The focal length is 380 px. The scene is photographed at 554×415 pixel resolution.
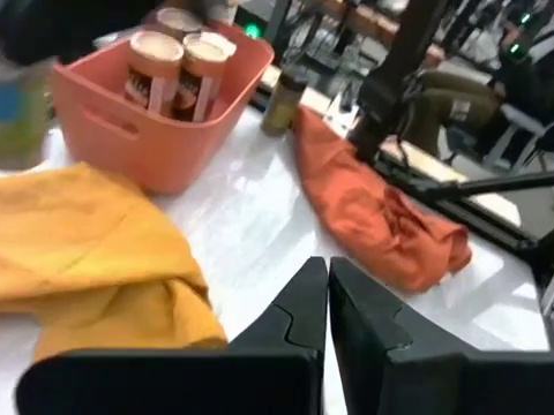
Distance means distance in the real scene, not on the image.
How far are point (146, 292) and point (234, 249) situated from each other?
12.2 centimetres

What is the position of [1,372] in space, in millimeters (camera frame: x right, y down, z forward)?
(-200, 121, 279)

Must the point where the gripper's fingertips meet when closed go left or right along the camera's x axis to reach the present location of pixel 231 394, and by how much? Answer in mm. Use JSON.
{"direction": "left", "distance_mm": 20}

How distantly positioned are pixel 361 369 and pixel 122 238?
0.306 m

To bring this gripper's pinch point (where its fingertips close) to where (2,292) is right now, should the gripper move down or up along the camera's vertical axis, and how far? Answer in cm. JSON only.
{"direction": "down", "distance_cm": 4.1}

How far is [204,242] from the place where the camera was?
0.422m

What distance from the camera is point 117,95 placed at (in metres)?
0.508

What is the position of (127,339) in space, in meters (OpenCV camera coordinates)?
(-0.125, 0.111, 0.317)

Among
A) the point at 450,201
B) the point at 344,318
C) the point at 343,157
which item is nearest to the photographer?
the point at 344,318

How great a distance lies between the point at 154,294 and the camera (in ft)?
1.085

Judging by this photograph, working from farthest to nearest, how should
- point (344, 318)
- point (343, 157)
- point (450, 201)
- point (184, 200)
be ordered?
1. point (450, 201)
2. point (343, 157)
3. point (184, 200)
4. point (344, 318)

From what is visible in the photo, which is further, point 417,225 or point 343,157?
point 343,157

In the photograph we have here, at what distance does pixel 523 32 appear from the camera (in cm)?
156.9

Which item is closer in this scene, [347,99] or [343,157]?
[343,157]

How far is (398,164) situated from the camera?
0.665 metres

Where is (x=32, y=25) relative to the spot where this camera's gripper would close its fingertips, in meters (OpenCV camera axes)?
(-0.135, -0.109, 0.079)

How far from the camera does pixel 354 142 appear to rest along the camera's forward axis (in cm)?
62.1

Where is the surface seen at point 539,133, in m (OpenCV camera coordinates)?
(1.323, -0.375, 1.805)

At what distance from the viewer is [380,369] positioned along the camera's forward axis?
0.198 feet

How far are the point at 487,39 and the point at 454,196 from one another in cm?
151.1

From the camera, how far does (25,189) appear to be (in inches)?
13.15

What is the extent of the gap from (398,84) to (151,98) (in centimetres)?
33.4

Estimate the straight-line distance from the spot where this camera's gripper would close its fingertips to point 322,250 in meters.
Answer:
0.373

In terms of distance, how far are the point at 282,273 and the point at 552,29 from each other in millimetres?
1981

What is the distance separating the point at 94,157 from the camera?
1.346 feet

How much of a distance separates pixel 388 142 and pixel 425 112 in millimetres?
1546

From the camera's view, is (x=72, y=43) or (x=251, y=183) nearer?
(x=72, y=43)
